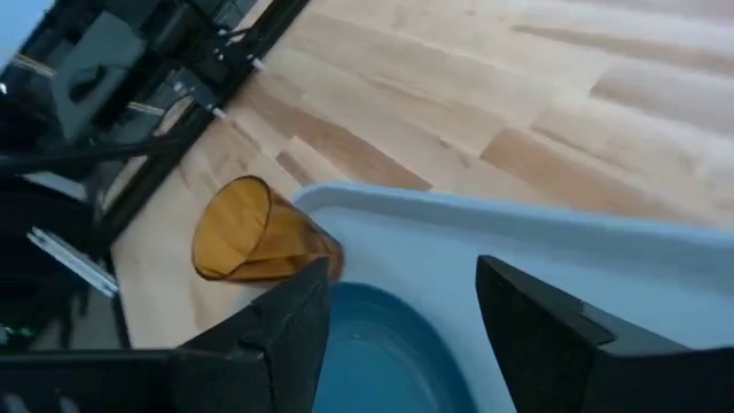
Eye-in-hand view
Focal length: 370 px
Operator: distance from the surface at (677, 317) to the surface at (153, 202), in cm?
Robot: It's about 70.4 cm.
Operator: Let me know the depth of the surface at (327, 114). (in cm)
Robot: Roughly 48.7 cm.
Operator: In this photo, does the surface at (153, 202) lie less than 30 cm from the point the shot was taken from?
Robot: No
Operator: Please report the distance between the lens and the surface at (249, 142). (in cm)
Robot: The depth is 55.6 cm.
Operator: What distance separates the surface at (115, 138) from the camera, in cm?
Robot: The camera is 87.5 cm from the surface at (115, 138).
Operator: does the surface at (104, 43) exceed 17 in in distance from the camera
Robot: Yes
